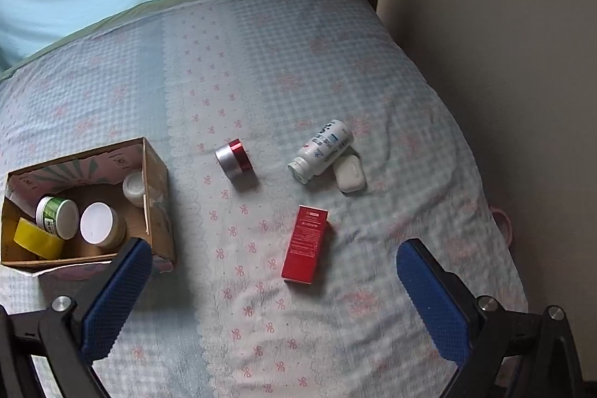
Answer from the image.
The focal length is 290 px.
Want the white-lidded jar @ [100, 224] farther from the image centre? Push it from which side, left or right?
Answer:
right
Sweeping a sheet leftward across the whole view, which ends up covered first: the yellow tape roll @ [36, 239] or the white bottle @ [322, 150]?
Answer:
the white bottle
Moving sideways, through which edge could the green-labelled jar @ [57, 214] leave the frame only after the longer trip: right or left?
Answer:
right
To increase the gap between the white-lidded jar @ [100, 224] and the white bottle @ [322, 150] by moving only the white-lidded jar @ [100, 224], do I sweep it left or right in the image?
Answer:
left
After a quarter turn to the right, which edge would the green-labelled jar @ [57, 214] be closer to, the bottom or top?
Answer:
top
